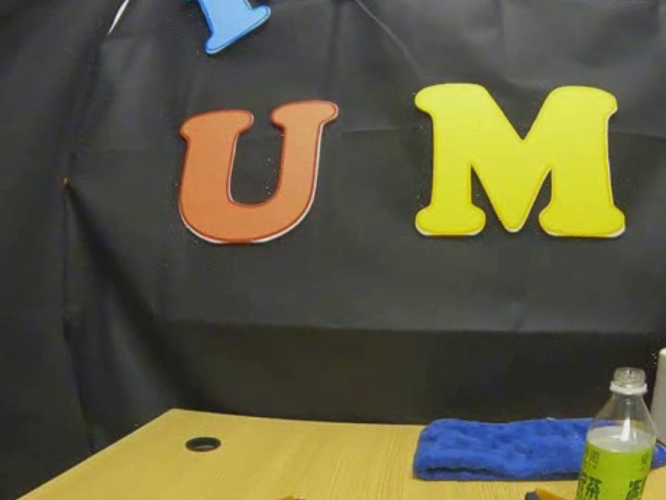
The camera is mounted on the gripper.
From where the camera stands, is the point at (601, 238) or the point at (67, 409) closer?
point at (601, 238)
What depth does the camera see the point at (652, 99) at in cm? No need to be exact. Number only.
62
How far is the point at (193, 10) from me, looking through this camera in cm? No need to be exact. Number only.
90
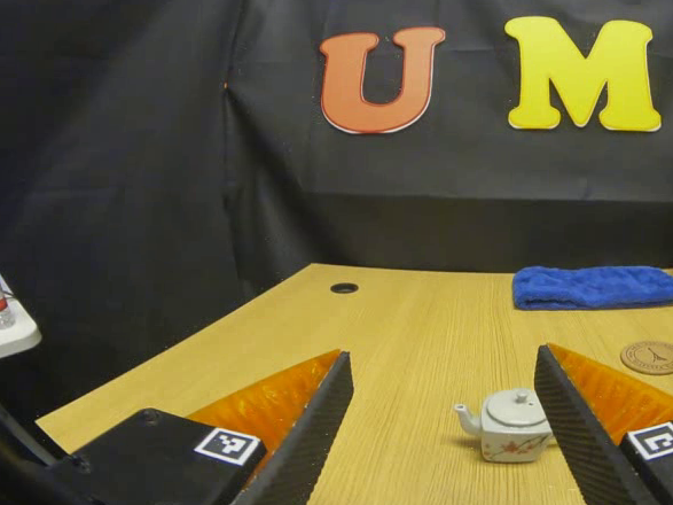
From where the camera stands, is the point at (517, 155) or the lidded teapot near (511, 426) closer?
lidded teapot near (511, 426)
What depth does the camera see the point at (631, 228) at in cm? No need to be exact. Number only.
54
How far is the point at (214, 335) from me, looking through this camera in cm? No need to be exact. Number only.
51
